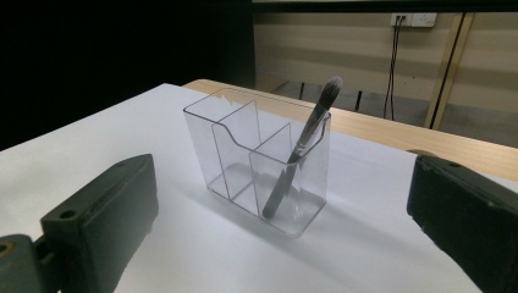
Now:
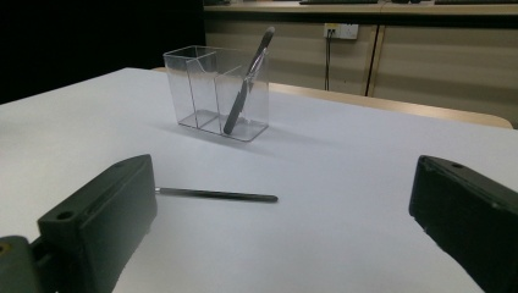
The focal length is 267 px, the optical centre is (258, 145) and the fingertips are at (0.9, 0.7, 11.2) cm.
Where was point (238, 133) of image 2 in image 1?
[283, 217]
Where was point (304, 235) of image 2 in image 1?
out of view
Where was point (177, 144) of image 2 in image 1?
[202, 229]
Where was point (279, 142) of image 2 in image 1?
[338, 239]
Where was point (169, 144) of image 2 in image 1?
[191, 228]
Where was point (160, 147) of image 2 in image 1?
[180, 232]
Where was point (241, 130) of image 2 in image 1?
[287, 209]
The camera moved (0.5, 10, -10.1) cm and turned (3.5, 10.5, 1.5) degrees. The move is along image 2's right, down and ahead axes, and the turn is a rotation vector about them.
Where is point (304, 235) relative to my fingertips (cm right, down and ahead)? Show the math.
In image 1: out of view, so can't triangulate
Depth by eye ≈ 21.1 cm
Right of the camera = (x − centre x) × depth ÷ focal length = (304 − 258) × 21.1 ÷ 267 = 3.6 cm
Down from the camera = (y − centre y) × depth ÷ focal length = (235 − 145) × 21.1 ÷ 267 = 7.1 cm
From the fingertips = (right, down, depth) − fingertips = (3.6, 7.1, 21.1) − (0.9, 0.7, 11.2) = (2.7, 6.4, 9.9) cm
If I closed now, would that point be between the fingertips? no
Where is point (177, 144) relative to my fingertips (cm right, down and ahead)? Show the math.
In image 1: (202, 229)
Lens distortion: small
With the camera's turn undone = (202, 229) rotated by (-3.5, -10.5, -1.5) degrees = (149, 255)
Parallax in y = 255 − 144 = 111 px
Pixels from centre = 255 − 145 = 110 px
Depth = (focal length × move down − pixels from centre × move ahead) ÷ parallax = (267 × 10 − 110 × (-10.1)) ÷ 111 = (2670 − (-1111)) ÷ 111 = 3781 ÷ 111 = 34.1 cm
Right of the camera = (x − centre x) × depth ÷ focal length = (177 − 258) × 34.1 ÷ 267 = -10.3 cm
Down from the camera = (y − centre y) × depth ÷ focal length = (144 − 145) × 34.1 ÷ 267 = -0.1 cm
From the fingertips = (right, down, depth) − fingertips = (-10.3, -0.1, 34.1) − (0.9, 0.7, 11.2) = (-11.2, -0.8, 22.9) cm
If I closed now, would that point be between the fingertips? no
